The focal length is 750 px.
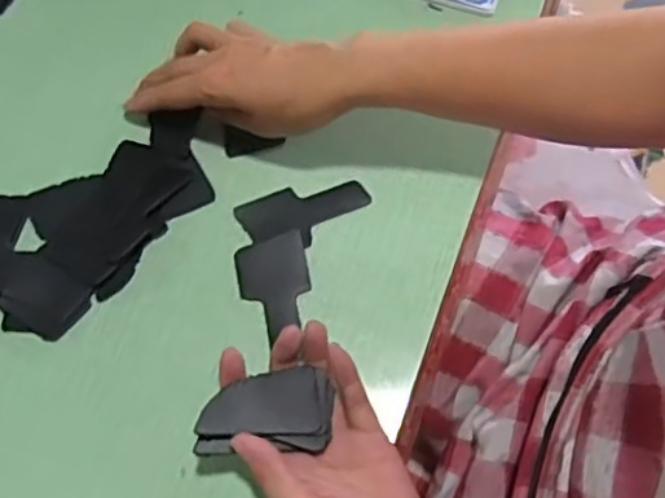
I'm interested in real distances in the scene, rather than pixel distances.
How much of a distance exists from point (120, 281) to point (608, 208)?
504 mm

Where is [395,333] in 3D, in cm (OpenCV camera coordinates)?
(3.9, 5.2, 47.0)

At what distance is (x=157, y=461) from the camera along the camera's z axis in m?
0.441

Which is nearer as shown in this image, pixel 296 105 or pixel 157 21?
pixel 296 105

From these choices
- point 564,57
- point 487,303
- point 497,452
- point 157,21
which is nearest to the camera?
point 564,57

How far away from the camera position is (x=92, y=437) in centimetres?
44.8

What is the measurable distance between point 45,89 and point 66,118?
0.031 m

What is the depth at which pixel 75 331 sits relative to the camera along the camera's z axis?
47.2cm

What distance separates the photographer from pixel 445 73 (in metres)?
0.429

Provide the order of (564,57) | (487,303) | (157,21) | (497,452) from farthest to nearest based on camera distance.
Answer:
(157,21)
(487,303)
(497,452)
(564,57)

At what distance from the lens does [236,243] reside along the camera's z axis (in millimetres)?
490

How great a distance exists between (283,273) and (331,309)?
40 millimetres

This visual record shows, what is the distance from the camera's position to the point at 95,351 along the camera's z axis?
46.8cm

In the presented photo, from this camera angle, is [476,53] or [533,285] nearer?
[476,53]

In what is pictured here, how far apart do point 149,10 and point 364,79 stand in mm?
228

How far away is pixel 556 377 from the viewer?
444 millimetres

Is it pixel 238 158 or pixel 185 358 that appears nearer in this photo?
pixel 185 358

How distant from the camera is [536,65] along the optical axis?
423mm

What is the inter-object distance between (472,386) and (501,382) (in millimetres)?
30

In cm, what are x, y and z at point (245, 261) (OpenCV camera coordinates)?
(-5.6, 0.8, 48.8)

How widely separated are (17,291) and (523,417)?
32.5 cm

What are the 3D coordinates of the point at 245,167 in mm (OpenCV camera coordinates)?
(-60, -56, 514)

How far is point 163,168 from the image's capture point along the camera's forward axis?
1.681 ft
